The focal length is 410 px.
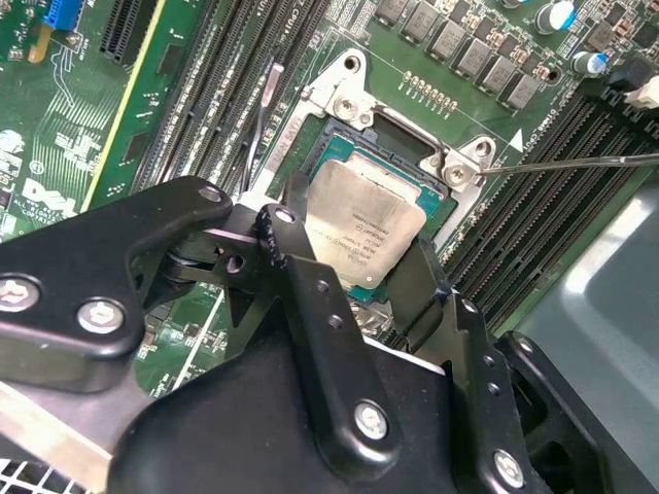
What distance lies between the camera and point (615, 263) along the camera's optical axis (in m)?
0.16

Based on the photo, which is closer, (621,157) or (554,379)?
(554,379)

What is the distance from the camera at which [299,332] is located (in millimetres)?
77

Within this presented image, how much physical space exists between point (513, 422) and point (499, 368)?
0.02 meters

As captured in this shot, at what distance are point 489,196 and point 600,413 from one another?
82 mm

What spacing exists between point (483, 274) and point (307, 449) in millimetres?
128

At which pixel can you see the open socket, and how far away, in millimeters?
[396, 139], 146 millimeters

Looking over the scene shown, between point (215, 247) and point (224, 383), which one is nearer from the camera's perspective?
point (224, 383)

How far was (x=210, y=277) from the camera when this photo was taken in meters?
0.11

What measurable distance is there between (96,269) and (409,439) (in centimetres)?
6.1

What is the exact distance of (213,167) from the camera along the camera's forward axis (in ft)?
0.49

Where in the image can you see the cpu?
(362, 228)

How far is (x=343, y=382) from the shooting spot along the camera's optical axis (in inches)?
2.62

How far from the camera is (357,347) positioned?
0.08 metres

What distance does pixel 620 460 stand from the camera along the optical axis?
8.8cm

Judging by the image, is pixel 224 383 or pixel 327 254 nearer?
pixel 224 383

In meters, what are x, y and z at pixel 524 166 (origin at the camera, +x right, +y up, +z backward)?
(0.073, 0.029, -0.151)

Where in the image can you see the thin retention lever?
[577, 162]

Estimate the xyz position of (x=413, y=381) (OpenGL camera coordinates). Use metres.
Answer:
(0.018, -0.029, -0.086)

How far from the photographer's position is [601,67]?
131 mm
